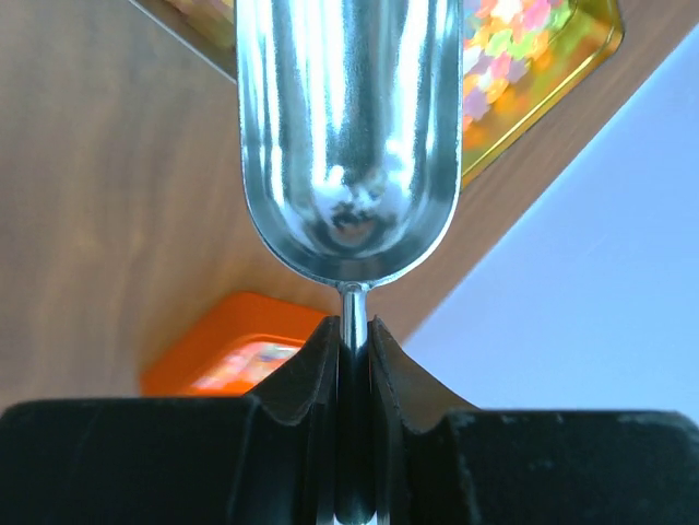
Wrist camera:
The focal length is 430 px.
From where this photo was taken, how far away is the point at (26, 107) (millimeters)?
Maybe 226 millimeters.
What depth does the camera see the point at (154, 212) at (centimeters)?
Looks like 31.1 centimeters.
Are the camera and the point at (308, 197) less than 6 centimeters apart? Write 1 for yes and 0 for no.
0
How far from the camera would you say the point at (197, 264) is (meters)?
Approximately 0.370 meters.
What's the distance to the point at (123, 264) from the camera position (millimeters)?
The point at (123, 264) sits about 336 millimeters away.
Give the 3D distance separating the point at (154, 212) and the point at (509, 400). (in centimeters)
It's about 47.8 centimeters.
